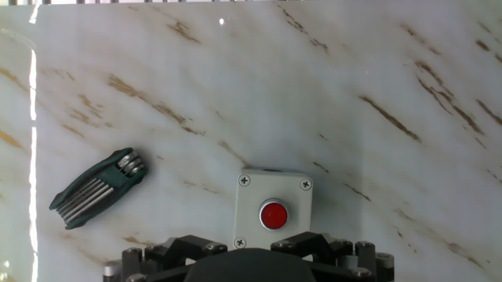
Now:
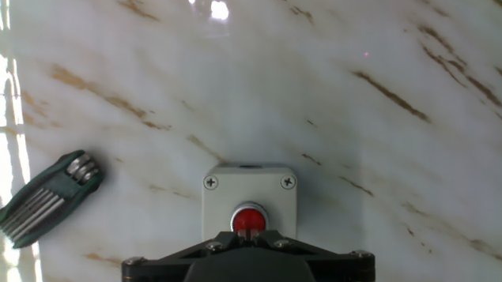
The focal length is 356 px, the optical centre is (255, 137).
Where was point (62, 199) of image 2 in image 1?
[112, 188]
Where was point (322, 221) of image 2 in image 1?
[326, 219]
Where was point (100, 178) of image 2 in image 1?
[145, 172]
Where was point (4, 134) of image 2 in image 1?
[62, 130]
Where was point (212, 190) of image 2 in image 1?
[245, 187]
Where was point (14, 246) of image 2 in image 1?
[67, 227]
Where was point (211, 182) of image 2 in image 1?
[244, 180]
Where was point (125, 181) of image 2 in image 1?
[164, 176]
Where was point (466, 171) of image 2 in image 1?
[448, 184]
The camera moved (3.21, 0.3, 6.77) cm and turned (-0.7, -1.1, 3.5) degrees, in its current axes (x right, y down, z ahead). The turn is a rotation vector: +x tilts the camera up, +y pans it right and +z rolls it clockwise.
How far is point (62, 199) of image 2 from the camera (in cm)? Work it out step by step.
Match in image 1: (112, 188)
Lens distortion: small
With the camera's turn undone = (112, 188) rotated by (0.7, 1.1, -3.5) degrees = (123, 192)
Shift in x = 123 − 62 = 61 px
Pixels from centre = 123 − 255 = -132 px
Depth = (focal length × move right − pixels from centre × move ahead) ÷ shift = (356 × 3.21 − (-132) × 6.77) ÷ 61 = (1142.76 − (-893.64)) ÷ 61 = 2036.4 ÷ 61 = 33.4 cm
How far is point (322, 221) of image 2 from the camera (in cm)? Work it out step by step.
Match in image 1: (326, 219)
Lens distortion: small
With the camera's turn undone = (326, 219) rotated by (0.7, 1.1, -3.5) degrees = (338, 210)
Shift in x = 338 − 322 = 16 px
Pixels from centre = 338 − 255 = 83 px
Depth = (focal length × move right − pixels from centre × move ahead) ÷ shift = (356 × 3.21 − 83 × 6.77) ÷ 16 = (1142.76 − 561.91) ÷ 16 = 580.85 ÷ 16 = 36.3 cm
